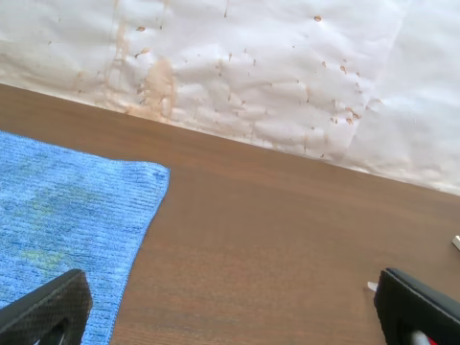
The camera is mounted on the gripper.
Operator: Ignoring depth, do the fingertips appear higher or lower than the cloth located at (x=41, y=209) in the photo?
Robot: lower
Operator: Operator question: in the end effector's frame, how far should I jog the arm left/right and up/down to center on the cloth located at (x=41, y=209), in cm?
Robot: 21.4 cm to the left, then 11.2 cm down
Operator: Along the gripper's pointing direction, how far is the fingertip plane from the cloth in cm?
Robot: 20.1 cm
